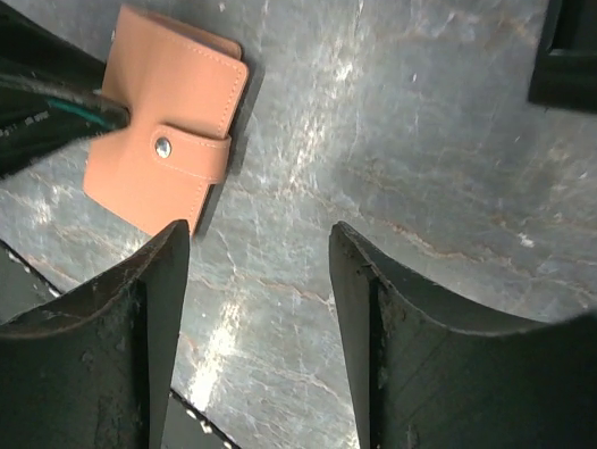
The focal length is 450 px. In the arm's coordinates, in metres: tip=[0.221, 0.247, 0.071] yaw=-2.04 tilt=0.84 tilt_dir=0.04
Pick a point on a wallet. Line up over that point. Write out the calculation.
Wallet: at (178, 74)
Spot straight below the gripper: (321, 195)
Error right in the picture ≈ -0.065 m
Error up in the picture ≈ 0.055 m
Picture right, in the arm's axes = (cos(yaw), sin(yaw)) = (cos(-2.04), sin(-2.04)) = (-0.452, -0.892)
Picture up, in the arm's axes = (-sin(yaw), cos(yaw)) = (0.892, -0.452)
Move = error right * picture right + error up * picture up = -0.065 * (-0.452, -0.892) + 0.055 * (0.892, -0.452) = (0.078, 0.033) m
Target = tip + move = (0.221, 0.247) + (0.078, 0.033) = (0.299, 0.280) m
Distance to move = sqrt(0.078^2 + 0.033^2) = 0.085 m
Already lined up (within 0.02 m)? 0.085 >= 0.02, so no
